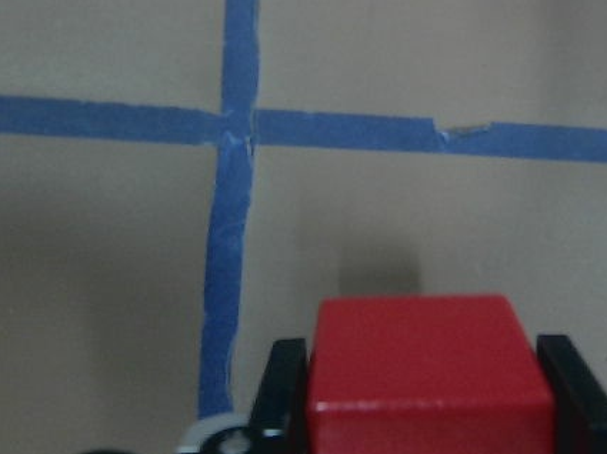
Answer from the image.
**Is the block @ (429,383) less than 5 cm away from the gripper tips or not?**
yes

